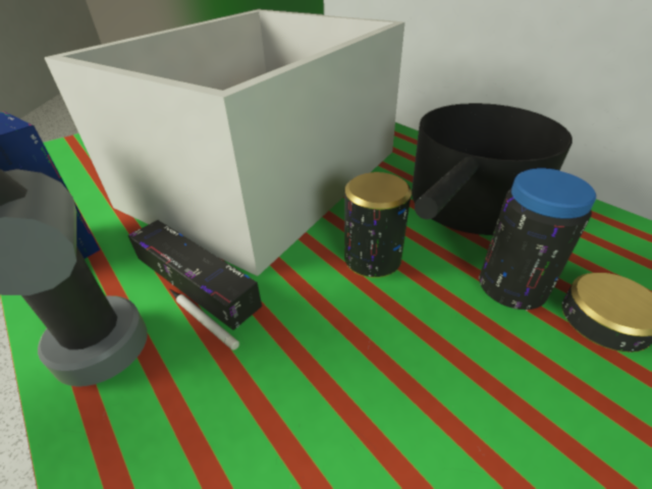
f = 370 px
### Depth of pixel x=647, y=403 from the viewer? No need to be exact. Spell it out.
thirteen inches

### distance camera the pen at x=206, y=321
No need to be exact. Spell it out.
sixteen inches

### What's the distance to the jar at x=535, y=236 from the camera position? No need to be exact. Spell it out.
fourteen inches

